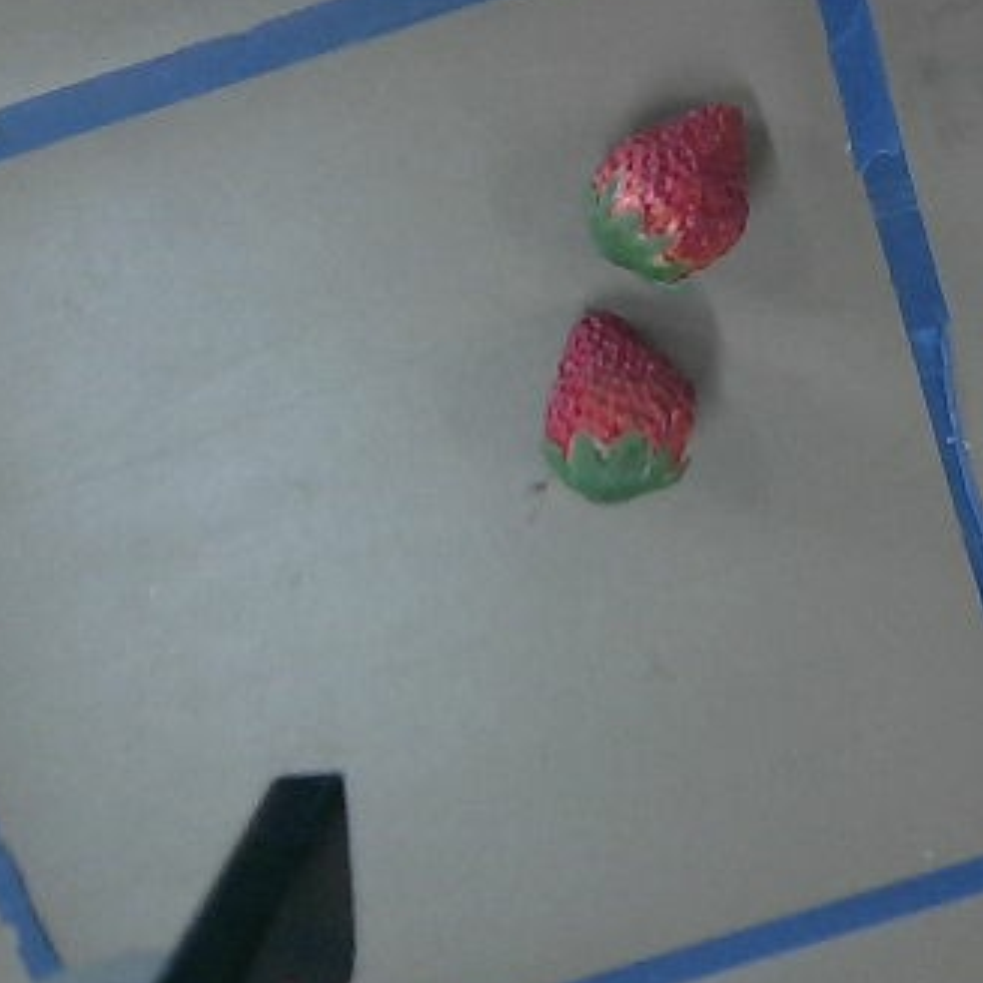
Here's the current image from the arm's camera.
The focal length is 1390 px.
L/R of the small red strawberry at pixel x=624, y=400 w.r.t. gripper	Left
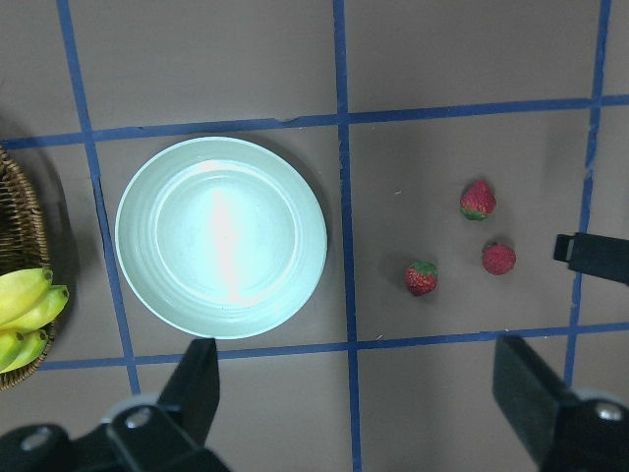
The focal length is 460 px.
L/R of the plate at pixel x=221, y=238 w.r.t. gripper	Left
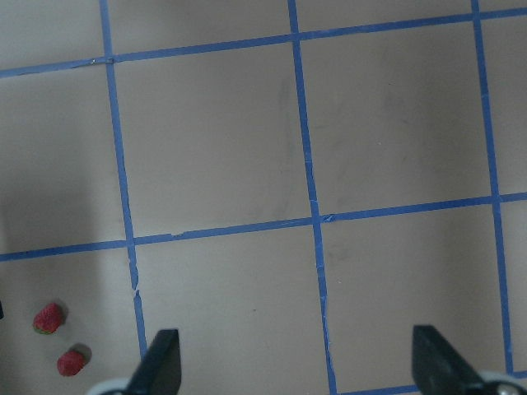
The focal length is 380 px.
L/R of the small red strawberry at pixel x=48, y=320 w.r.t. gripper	Left
